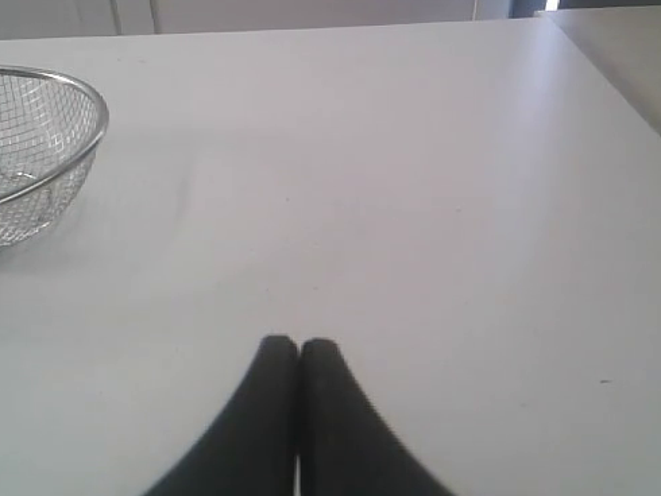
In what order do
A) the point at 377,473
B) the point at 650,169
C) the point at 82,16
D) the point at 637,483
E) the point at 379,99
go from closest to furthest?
1. the point at 377,473
2. the point at 637,483
3. the point at 650,169
4. the point at 379,99
5. the point at 82,16

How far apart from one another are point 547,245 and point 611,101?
0.680ft

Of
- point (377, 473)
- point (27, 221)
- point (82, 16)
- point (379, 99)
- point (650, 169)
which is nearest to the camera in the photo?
point (377, 473)

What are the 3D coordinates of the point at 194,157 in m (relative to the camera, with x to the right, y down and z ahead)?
(-0.100, -0.067, 0.482)

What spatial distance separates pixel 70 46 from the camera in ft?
2.182

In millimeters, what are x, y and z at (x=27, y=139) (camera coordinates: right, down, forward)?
(-226, -81, 486)

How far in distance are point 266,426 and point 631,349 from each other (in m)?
0.287

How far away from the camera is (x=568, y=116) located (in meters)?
0.517

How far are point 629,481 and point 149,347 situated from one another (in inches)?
8.71

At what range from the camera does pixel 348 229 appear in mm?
408

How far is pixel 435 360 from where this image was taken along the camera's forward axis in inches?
12.76

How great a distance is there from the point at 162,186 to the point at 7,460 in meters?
0.215

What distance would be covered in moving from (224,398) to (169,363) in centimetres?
3.7

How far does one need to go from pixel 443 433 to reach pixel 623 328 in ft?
0.377

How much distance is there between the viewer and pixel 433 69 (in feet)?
1.933

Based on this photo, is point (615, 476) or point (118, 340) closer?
point (615, 476)

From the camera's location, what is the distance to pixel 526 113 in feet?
1.715

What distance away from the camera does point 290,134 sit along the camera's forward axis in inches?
19.84

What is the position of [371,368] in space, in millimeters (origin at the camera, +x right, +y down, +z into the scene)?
(19, 57, 321)

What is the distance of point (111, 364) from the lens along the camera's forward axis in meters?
0.329

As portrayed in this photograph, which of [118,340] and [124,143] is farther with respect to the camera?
[124,143]

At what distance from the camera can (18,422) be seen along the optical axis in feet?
0.995

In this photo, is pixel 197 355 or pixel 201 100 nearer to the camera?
pixel 197 355
